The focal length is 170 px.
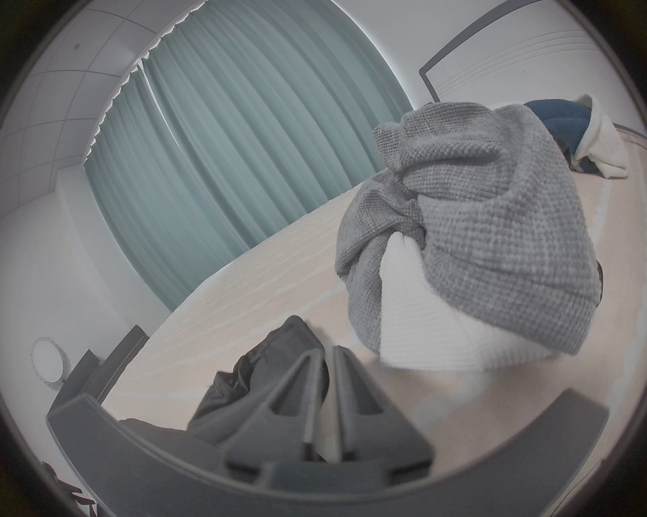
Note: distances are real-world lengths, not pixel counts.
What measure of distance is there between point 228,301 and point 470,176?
485 mm

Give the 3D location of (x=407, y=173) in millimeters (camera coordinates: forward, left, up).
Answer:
(117, -65, 65)

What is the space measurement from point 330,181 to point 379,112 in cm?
66.2

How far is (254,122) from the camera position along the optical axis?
1.02 m

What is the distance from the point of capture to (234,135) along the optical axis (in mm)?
1053

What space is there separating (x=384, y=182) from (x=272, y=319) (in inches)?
8.53

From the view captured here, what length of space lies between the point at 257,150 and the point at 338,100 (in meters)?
0.69

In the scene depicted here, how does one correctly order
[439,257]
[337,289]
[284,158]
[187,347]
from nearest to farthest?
[439,257] → [337,289] → [187,347] → [284,158]

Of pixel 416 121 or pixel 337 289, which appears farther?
pixel 337 289

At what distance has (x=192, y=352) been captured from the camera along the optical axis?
0.27m

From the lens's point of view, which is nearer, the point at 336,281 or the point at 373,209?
the point at 373,209

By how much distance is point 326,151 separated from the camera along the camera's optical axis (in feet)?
3.73

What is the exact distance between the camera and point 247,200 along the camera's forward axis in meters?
1.28

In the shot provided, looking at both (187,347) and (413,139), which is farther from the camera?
(187,347)

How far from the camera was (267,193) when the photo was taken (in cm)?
125.8

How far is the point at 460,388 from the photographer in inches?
2.56

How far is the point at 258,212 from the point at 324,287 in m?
1.28

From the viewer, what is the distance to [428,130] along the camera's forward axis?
99 millimetres

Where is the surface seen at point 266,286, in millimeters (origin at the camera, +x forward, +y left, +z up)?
(343, 114, -58)

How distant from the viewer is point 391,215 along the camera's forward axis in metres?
0.14

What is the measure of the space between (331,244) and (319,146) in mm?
1097

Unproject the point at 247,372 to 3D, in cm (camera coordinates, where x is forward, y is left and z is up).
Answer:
(13.9, 7.1, -10.7)

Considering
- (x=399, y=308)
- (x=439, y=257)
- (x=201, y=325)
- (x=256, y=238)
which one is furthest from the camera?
(x=256, y=238)
